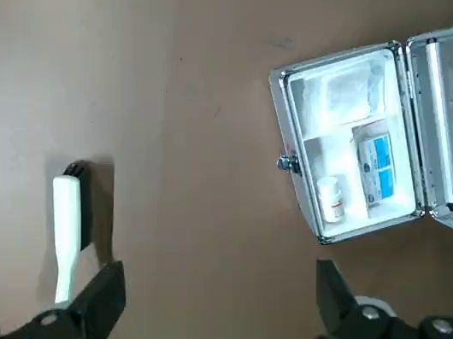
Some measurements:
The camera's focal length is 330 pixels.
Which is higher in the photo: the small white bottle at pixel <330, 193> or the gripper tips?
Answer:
the small white bottle at pixel <330, 193>
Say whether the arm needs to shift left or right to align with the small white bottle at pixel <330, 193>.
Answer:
right
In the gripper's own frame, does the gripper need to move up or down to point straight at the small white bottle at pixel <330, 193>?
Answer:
down
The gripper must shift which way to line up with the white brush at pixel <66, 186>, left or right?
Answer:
left
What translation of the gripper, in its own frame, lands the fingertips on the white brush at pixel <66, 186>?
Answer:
left 25.4 cm, down 4.3 cm, forward 33.2 cm
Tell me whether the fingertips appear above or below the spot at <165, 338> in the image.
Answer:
above
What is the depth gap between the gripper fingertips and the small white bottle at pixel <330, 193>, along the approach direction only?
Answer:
approx. 30.5 cm
